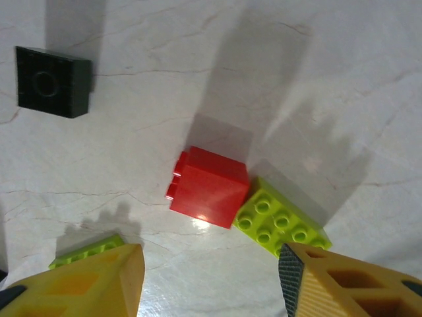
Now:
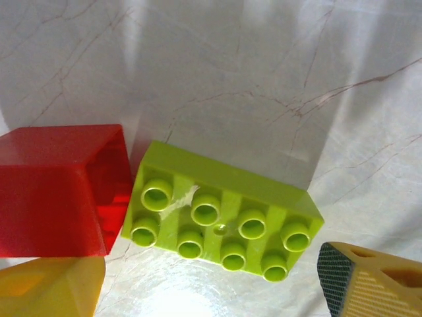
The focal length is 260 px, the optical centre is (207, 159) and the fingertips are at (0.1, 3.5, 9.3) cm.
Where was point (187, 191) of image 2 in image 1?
[275, 209]
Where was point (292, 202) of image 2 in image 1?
[317, 230]
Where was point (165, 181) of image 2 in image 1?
[268, 201]
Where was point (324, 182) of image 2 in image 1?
[333, 226]
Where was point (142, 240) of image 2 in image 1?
[242, 226]
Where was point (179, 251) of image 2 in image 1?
[257, 238]
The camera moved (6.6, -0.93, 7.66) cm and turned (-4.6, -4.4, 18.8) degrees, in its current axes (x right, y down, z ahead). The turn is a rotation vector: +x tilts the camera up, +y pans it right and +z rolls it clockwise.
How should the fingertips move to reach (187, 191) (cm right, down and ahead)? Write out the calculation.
In image 1: (275, 209)
Lens distortion: small
Without the rotation = (275, 209) rotated by (4.6, 4.4, -18.8) degrees = (305, 161)
Disparity in x = 305 - 187 = 118 px
Pixels from centre = 305 - 207 = 98 px
Depth = (focal length · move right - pixels from centre · move ahead) / disparity = (260 · 6.6 - 98 · 7.66) / 118 = (1716 - 750.68) / 118 = 965.32 / 118 = 8.2 cm
Right of the camera = (x - centre x) · depth / focal length = (187 - 207) · 8.2 / 260 = -0.6 cm
Down from the camera = (y - centre y) · depth / focal length = (191 - 159) · 8.2 / 260 = 1.0 cm
Offset = (right, down, depth) - fingertips = (-0.6, 1.0, 8.2) - (0.1, 3.5, 9.3) = (-0.7, -2.5, -1.1) cm
Between the fingers? no
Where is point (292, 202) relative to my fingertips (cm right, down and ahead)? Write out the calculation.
In image 1: (317, 230)
Lens distortion: small
Without the rotation = (317, 230) rotated by (4.6, 4.4, -18.8) degrees = (354, 167)
Disparity in x = 354 - 292 = 62 px
Pixels from centre = 354 - 207 = 147 px
Depth = (focal length · move right - pixels from centre · move ahead) / disparity = (260 · 6.6 - 147 · 7.66) / 62 = (1716 - 1126.02) / 62 = 589.98 / 62 = 9.5 cm
Right of the camera = (x - centre x) · depth / focal length = (292 - 207) · 9.5 / 260 = 3.1 cm
Down from the camera = (y - centre y) · depth / focal length = (202 - 159) · 9.5 / 260 = 1.6 cm
Offset = (right, down, depth) - fingertips = (3.1, 1.6, 9.5) - (0.1, 3.5, 9.3) = (3.0, -1.9, 0.2) cm
Between the fingers? maybe
